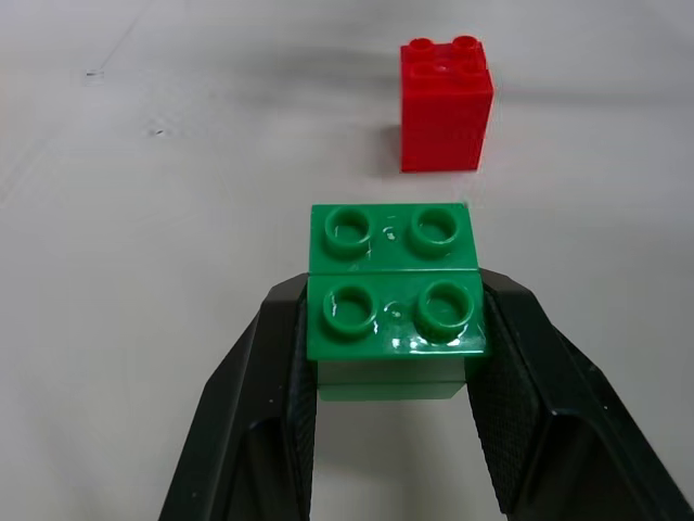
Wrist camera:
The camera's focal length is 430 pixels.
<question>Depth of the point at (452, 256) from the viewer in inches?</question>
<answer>3.2 inches</answer>
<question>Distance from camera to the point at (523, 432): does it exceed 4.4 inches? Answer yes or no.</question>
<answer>no</answer>
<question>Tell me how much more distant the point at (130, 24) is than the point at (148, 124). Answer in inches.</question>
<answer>2.0 inches</answer>
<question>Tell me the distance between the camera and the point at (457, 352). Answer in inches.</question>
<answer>2.8 inches</answer>
